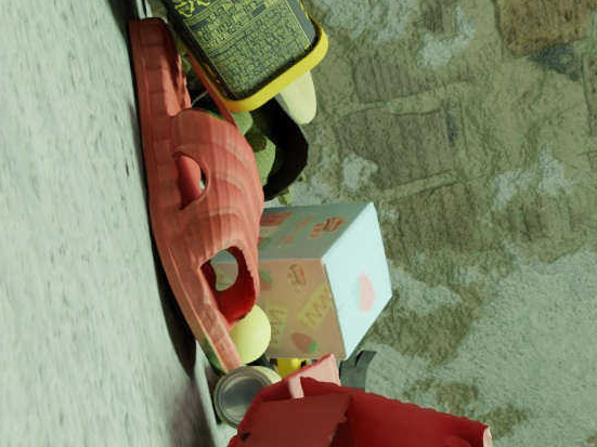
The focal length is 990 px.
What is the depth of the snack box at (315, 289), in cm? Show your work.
Opposite edges: (319, 204), (319, 358)
Actual size across the line of sight ≈ 10.7 cm
Size in the image = 358 - 204 = 154 px
Distance from the camera = focal length · actual size / size in the image = 990 · 10.7 / 154 = 68.8 cm
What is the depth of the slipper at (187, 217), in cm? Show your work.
Opposite edges: (164, 22), (200, 344)
Actual size across the line of sight ≈ 18.8 cm
Size in the image = √((200 - 164)² + (344 - 22)²) = 324 px
Distance from the camera = focal length · actual size / size in the image = 990 · 18.8 / 324 = 57.4 cm
